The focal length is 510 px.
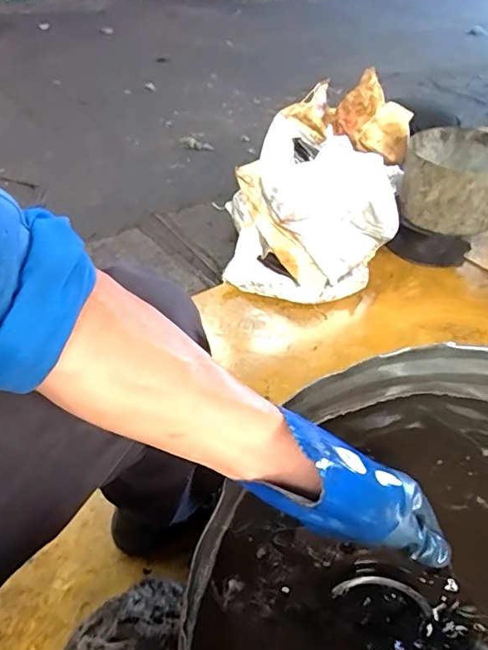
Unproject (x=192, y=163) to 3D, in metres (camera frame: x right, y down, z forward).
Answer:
(-0.192, -0.603, 1.944)

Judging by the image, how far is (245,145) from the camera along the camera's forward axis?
2.062m

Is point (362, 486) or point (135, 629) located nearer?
point (362, 486)

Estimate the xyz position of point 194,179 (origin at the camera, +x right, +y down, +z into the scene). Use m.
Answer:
(-0.176, -0.514, 1.844)

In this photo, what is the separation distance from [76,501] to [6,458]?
7.8 cm

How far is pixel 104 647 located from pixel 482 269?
4.291 feet

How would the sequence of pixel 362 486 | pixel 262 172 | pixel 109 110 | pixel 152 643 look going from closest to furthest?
1. pixel 362 486
2. pixel 152 643
3. pixel 262 172
4. pixel 109 110

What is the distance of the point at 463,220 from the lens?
1361 mm

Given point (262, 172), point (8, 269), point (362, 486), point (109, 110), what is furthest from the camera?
point (109, 110)

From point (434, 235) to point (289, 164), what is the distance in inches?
17.91

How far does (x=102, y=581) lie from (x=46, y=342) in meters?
0.593

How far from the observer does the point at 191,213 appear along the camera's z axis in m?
1.623

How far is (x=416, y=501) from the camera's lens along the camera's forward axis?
0.424 m

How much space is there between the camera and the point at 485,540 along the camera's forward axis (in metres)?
0.467

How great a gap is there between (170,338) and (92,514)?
601 millimetres

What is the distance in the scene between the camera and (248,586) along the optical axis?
44.3 centimetres

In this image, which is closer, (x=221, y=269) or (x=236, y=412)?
(x=236, y=412)

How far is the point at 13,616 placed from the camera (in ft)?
2.369

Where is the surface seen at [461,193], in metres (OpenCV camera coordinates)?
(0.558, -0.336, 1.308)

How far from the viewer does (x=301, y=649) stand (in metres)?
0.399

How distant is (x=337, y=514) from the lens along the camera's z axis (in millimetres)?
366

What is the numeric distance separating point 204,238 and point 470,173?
2.434 feet
